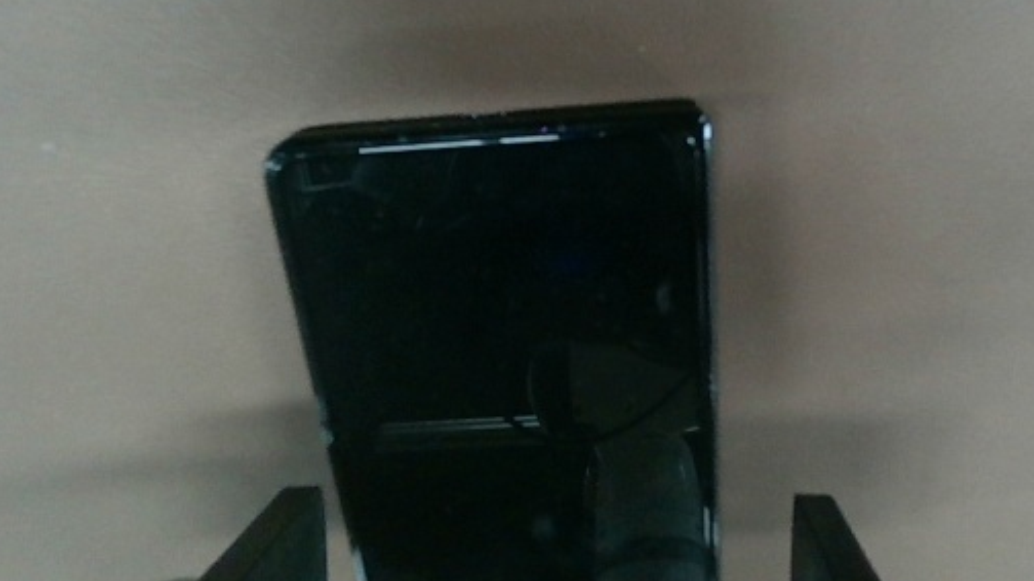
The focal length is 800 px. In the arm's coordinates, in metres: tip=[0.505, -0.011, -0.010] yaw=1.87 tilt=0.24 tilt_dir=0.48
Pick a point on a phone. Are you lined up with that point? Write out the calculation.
Phone: pixel (501, 269)
Going straight down, the gripper lands at: (566, 512)
Offset right in the picture ≈ -0.008 m
Offset up in the picture ≈ 0.061 m
Picture right, in the arm's axes = (cos(yaw), sin(yaw)) = (cos(1.87), sin(1.87)) = (-0.295, 0.956)
Picture up, in the arm's axes = (-sin(yaw), cos(yaw)) = (-0.956, -0.295)
Move = offset right × picture right + offset up × picture up = -0.008 × (-0.295, 0.956) + 0.061 × (-0.956, -0.295) = (-0.056, -0.026) m
Target = tip + move = (0.505, -0.011) + (-0.056, -0.026) = (0.449, -0.037) m
Distance to move = √((-0.056)² + (-0.026)²) = 0.062 m
Lined up (within 0.02 m)? 0.062 ≥ 0.02, so no
